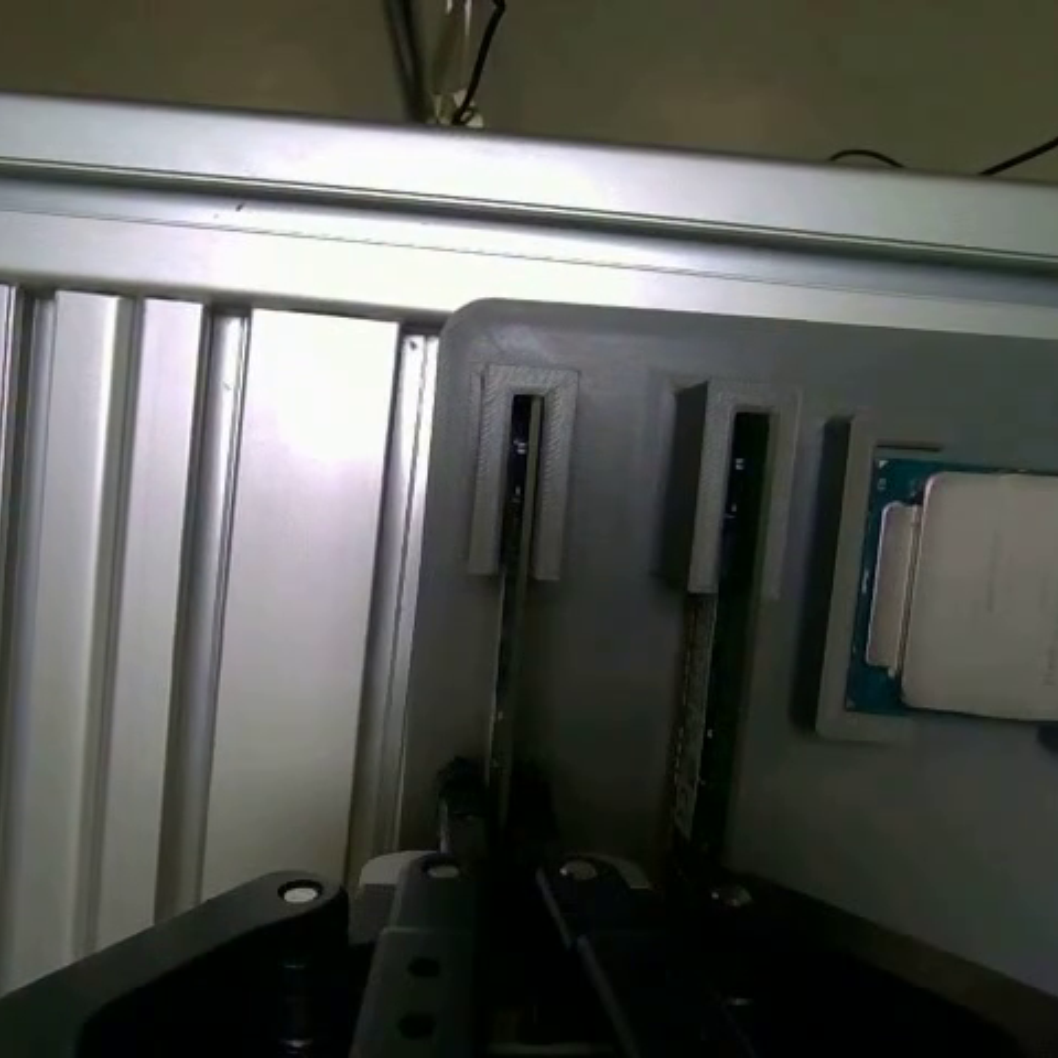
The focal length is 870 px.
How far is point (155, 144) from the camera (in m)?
0.17
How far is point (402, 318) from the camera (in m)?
0.17
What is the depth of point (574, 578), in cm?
16.1
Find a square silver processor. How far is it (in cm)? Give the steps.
Location: (1019, 567)
Edges: (1011, 717), (1022, 474)
Size in the image = √((1022 - 1011)² + (717 - 474)²) = 243 px
Actual size ≈ 4.1 cm
Distance = focal length × actual size / size in the image = 870 × 4.1 / 243 = 14.7 cm
